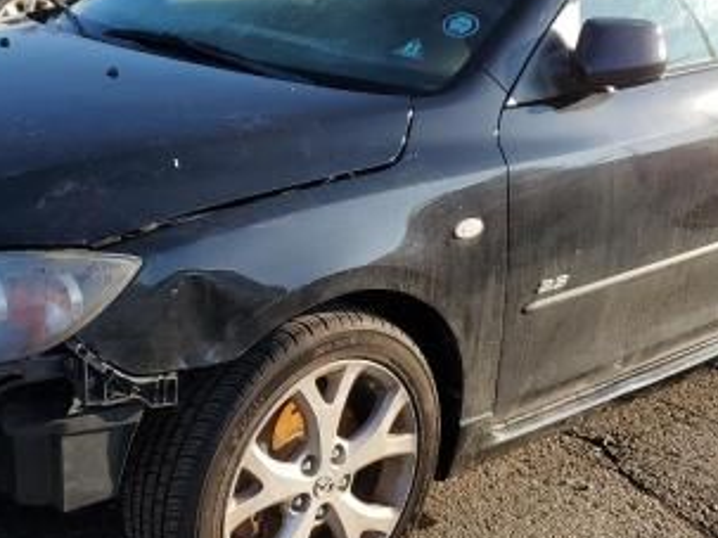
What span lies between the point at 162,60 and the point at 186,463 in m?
1.17

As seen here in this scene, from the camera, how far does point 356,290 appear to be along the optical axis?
2749 millimetres

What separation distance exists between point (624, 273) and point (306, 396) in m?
1.05

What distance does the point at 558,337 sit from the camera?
328cm

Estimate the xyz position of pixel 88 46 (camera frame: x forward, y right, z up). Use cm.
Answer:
(346, -72, 59)

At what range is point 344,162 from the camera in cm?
280

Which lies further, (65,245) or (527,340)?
(527,340)

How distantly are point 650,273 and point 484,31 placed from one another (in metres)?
0.81

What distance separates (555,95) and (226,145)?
92cm

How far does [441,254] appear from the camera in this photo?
2.90 meters

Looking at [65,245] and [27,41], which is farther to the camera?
[27,41]

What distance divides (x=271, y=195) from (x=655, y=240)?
4.11 ft

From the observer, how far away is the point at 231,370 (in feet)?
8.50

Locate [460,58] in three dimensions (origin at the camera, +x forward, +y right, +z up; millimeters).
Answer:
(3157, 245, 508)

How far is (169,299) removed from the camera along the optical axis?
248cm

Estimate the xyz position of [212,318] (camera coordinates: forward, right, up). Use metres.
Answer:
(2.53, -0.28, -0.10)

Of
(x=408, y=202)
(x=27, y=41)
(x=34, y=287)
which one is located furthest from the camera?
(x=27, y=41)

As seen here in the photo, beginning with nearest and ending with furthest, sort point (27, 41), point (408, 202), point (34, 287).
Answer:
point (34, 287)
point (408, 202)
point (27, 41)

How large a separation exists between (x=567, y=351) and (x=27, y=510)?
55.9 inches

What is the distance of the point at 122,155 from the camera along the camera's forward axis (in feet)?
8.67

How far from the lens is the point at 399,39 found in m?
3.27

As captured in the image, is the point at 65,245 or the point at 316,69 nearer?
the point at 65,245

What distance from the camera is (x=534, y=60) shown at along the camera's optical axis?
3.18 meters
